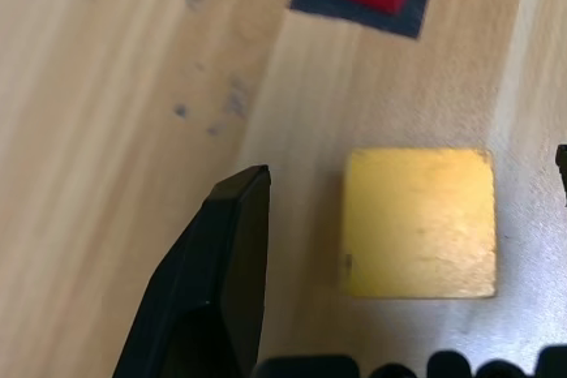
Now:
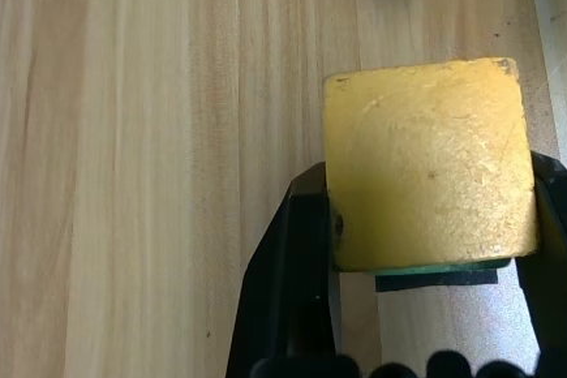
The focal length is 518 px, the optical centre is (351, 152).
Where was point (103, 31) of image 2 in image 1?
out of view
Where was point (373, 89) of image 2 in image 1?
moved
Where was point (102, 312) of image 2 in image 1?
out of view
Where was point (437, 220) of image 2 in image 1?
moved
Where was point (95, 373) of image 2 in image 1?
out of view
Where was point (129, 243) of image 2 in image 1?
out of view
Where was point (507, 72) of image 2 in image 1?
moved
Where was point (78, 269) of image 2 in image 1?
out of view
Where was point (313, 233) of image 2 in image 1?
on the gripper
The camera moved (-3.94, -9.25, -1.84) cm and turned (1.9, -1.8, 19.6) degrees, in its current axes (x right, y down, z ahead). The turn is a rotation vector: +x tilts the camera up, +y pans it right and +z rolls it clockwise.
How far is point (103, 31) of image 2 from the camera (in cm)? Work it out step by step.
Match in image 1: out of view, so can't triangulate
Depth ≈ 24.9 cm
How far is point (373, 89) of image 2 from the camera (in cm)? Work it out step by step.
Match in image 1: it moved, so can't triangulate
Depth ≈ 10.8 cm
